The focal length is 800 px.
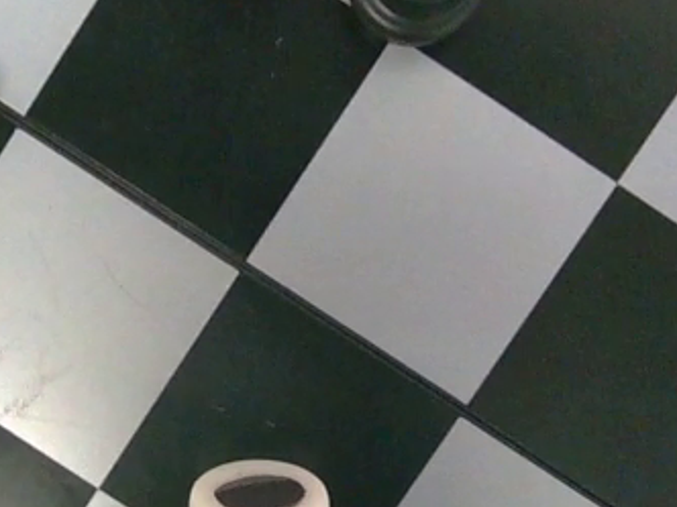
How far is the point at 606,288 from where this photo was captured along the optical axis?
9.9 centimetres

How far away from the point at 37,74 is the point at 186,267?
1.13 inches

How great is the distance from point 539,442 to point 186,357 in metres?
0.043

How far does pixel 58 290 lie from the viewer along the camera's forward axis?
0.092m

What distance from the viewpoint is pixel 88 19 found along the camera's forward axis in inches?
3.66

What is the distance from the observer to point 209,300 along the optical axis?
3.69 inches

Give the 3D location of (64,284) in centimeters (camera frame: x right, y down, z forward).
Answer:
(-3.3, 0.4, 9.2)

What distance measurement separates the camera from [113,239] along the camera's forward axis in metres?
0.093

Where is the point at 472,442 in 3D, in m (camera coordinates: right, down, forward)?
(0.016, 0.023, 0.097)

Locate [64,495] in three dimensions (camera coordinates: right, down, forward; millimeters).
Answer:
(-33, 29, 91)

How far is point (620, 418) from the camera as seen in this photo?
99 millimetres

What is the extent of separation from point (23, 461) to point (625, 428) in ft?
0.238

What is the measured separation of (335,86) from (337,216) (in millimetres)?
15

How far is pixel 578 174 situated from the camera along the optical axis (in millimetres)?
99

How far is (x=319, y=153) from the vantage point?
0.313 ft

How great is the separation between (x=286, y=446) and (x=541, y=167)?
0.045 meters

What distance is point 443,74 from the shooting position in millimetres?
97
